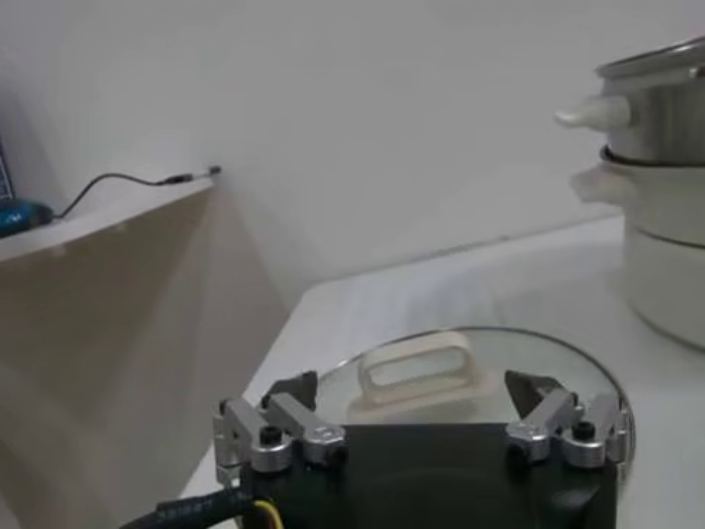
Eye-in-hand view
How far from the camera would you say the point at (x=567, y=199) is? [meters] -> 0.678 m
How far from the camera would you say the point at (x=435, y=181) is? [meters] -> 0.700 m
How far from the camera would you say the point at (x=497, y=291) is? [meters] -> 0.549 m
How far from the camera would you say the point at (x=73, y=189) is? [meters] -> 0.796 m
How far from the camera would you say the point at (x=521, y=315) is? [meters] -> 0.478 m
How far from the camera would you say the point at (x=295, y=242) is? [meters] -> 0.761 m
